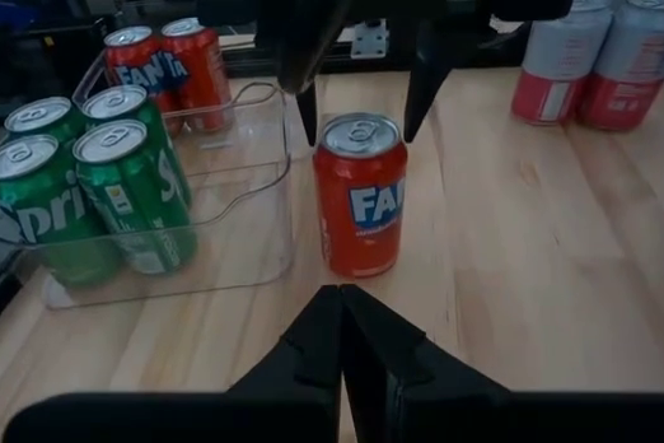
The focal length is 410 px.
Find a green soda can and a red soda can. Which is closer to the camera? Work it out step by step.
Green soda can: at (122, 102), depth ≈ 34.9 cm
Red soda can: at (360, 158), depth ≈ 26.2 cm
Compare the depths: 26.2 < 34.9
Closer to the camera: red soda can
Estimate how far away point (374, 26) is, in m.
0.649
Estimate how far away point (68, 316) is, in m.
0.351
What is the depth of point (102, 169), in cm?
28.7
